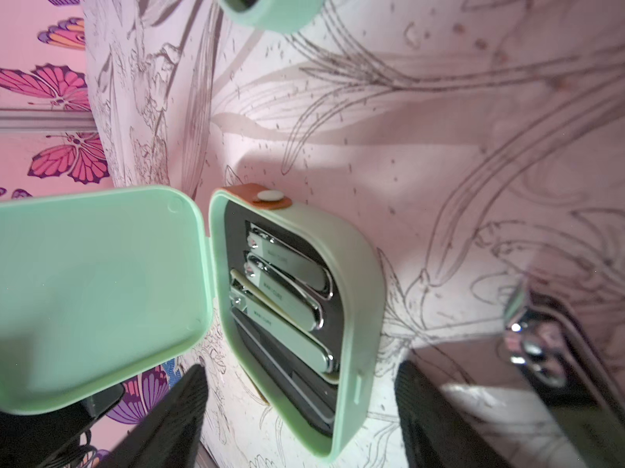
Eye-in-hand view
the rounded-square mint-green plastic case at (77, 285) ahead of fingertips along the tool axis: 4 centimetres
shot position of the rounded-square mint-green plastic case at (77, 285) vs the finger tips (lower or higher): higher
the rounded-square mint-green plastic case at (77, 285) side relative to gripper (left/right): left
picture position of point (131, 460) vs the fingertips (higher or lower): lower
